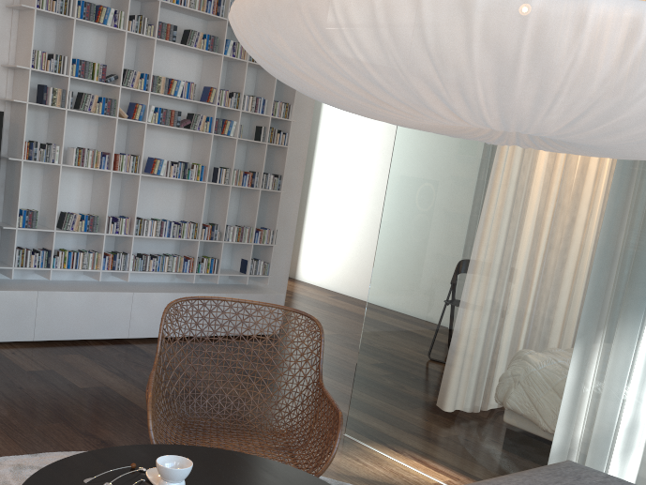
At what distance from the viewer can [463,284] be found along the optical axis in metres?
3.65

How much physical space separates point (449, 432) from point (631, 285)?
1.06 m

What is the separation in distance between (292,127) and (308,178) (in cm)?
297

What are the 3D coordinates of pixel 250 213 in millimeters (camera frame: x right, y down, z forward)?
(-528, -208, 6099)

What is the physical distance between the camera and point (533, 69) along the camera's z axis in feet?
4.92

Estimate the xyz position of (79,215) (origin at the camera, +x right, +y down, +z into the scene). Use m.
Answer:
(-1.51, -0.17, 5.14)

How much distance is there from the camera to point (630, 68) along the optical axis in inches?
57.3

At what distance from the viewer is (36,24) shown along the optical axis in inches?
197

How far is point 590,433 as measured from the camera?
3160 millimetres

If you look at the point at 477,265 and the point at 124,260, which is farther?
the point at 124,260

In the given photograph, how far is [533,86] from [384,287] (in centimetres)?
249

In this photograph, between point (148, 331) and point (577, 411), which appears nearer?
point (577, 411)

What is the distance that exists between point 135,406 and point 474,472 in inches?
66.5

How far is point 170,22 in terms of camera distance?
559 centimetres

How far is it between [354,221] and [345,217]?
0.50ft

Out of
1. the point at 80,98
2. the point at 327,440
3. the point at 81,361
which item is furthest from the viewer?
the point at 80,98

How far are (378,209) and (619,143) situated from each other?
22.2 ft

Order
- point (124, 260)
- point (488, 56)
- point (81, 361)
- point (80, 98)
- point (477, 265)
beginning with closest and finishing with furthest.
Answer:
point (488, 56) → point (477, 265) → point (81, 361) → point (80, 98) → point (124, 260)

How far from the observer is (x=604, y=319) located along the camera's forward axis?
3156mm

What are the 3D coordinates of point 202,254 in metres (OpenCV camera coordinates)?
(-0.88, 0.09, 6.06)

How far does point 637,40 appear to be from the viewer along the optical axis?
4.62 ft

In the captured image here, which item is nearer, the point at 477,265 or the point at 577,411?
the point at 577,411

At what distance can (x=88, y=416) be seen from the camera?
3.80 m
